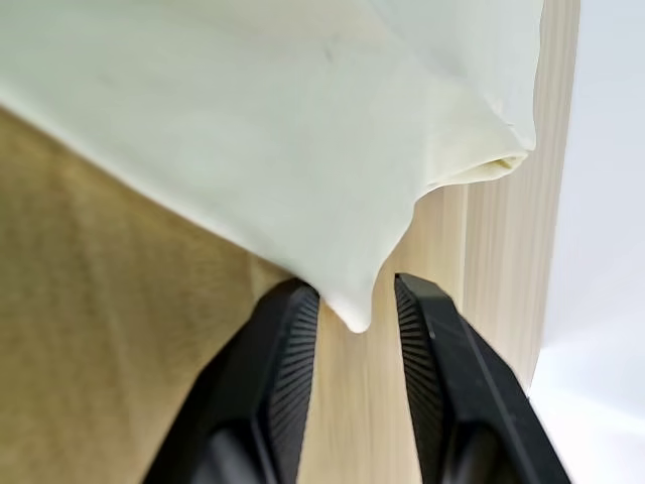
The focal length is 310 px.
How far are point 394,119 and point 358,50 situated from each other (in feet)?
0.102

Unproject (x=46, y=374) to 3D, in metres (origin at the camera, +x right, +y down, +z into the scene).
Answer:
(-0.063, 0.026, 0.068)

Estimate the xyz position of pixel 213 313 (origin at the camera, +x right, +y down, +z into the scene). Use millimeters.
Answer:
(-32, 15, 85)

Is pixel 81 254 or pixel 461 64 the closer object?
pixel 81 254

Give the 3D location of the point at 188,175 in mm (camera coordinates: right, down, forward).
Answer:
(-36, -21, 79)

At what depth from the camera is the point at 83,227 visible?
0.069 metres

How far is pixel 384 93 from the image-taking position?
128 millimetres

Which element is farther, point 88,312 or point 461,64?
point 461,64

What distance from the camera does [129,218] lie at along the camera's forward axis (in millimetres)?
74

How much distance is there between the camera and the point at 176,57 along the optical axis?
76mm

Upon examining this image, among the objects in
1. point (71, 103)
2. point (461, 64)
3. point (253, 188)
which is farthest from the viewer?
point (461, 64)

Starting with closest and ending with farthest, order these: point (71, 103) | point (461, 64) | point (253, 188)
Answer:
point (71, 103), point (253, 188), point (461, 64)

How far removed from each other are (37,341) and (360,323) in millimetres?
89

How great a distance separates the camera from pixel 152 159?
7.5 centimetres

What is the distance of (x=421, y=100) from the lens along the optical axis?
0.142 metres

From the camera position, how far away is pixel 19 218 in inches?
2.41

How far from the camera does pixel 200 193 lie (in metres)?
0.081

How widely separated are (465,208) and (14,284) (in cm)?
20.9

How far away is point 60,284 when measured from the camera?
0.067 meters

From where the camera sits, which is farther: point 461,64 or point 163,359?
point 461,64

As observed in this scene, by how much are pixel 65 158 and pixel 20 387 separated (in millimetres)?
50

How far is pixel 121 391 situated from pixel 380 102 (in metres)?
0.133

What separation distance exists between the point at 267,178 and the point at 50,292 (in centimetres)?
5.9
